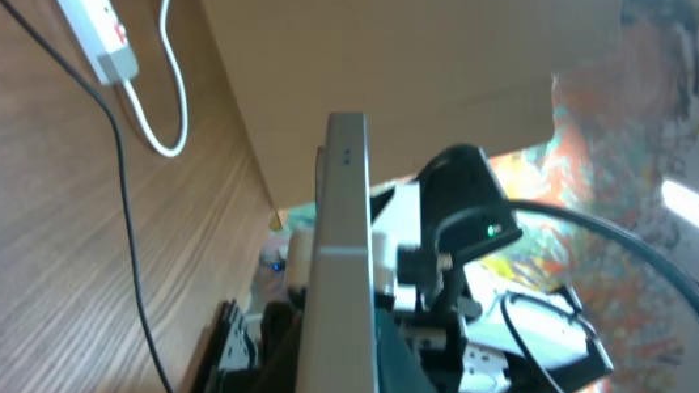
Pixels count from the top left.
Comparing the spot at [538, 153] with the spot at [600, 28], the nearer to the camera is the spot at [600, 28].
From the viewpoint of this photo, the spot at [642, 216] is two hundred seventy-four centimetres away.
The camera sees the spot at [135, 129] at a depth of forty-eight centimetres.
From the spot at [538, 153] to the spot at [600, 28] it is one hundred eighty-seven centimetres.
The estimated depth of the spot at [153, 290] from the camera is forty-five centimetres.
